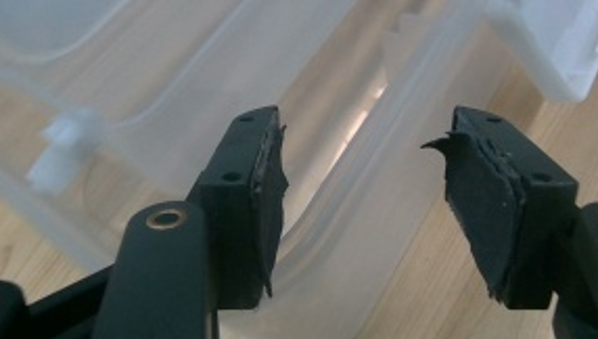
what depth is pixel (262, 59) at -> Roughly 27.1 cm
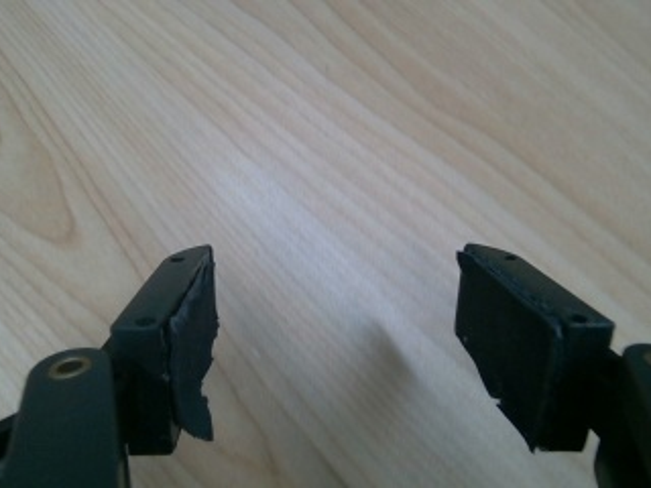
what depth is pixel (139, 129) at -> Roughly 13.7 cm
